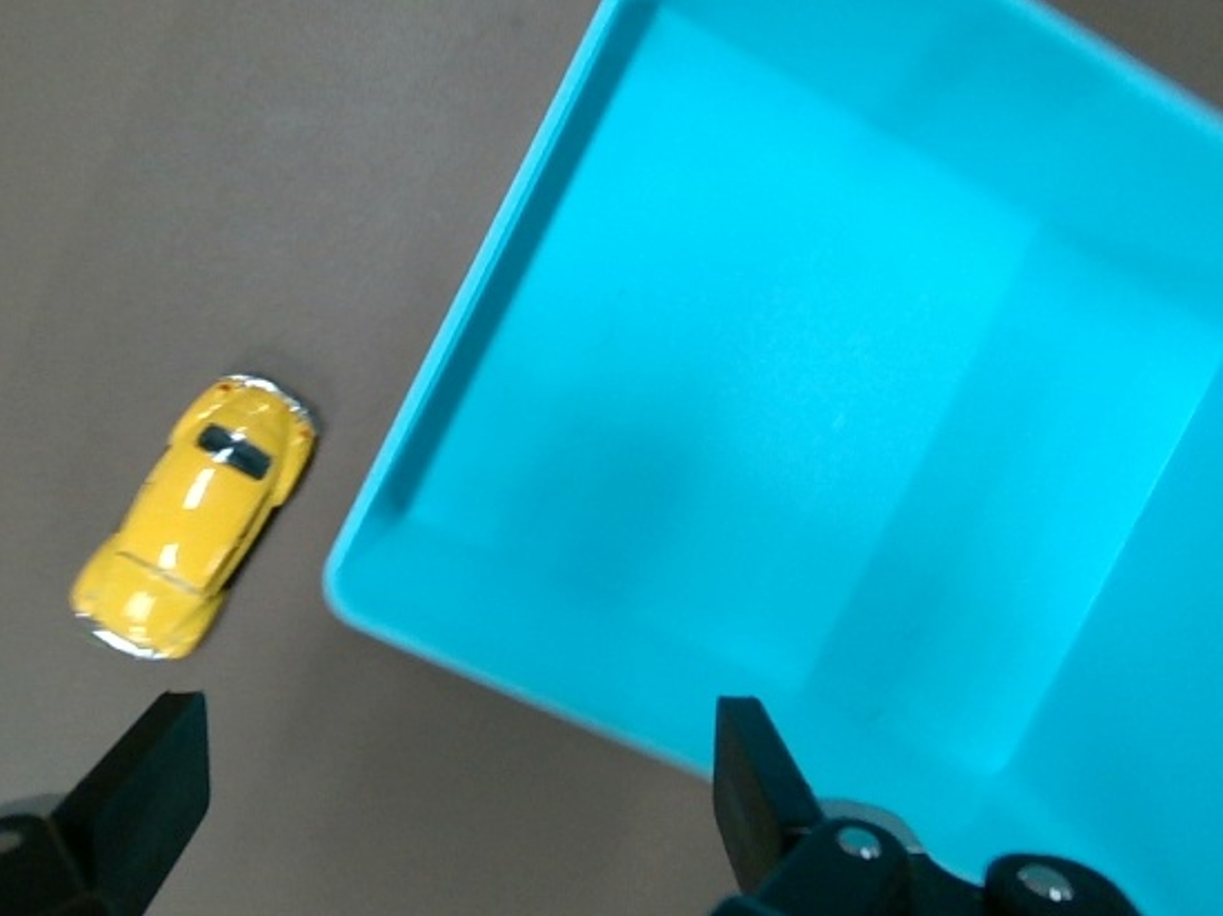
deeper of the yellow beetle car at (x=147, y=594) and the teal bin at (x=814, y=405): the teal bin
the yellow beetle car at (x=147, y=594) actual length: 108 mm
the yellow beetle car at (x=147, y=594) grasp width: 42 mm
